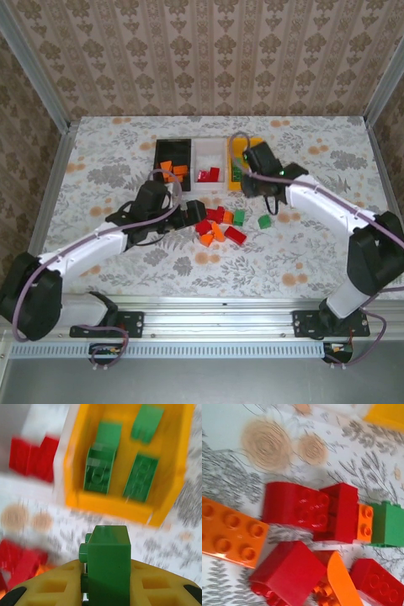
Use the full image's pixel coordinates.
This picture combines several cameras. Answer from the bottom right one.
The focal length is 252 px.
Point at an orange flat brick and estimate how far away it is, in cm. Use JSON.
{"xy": [222, 532], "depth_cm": 15.3}
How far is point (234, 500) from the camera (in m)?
0.18
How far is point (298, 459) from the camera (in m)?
0.21
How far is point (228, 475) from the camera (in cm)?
17.5
